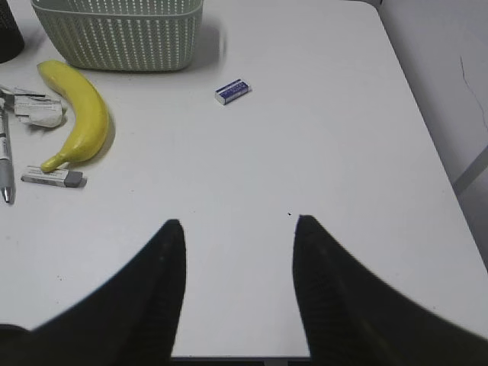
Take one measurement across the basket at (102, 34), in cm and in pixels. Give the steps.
True size ≈ 18.2 cm
Edges: (48, 35), (197, 35)
Apparent size = 197 - 48 = 149 px
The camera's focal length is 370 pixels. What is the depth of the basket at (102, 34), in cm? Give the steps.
Depth = focal length * true size / apparent size = 370 * 18.2 / 149 = 45.2 cm
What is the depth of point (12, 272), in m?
0.331
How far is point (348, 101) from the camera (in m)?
0.500
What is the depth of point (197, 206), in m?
0.383
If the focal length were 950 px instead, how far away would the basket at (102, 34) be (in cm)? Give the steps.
Depth = focal length * true size / apparent size = 950 * 18.2 / 149 = 116.0 cm
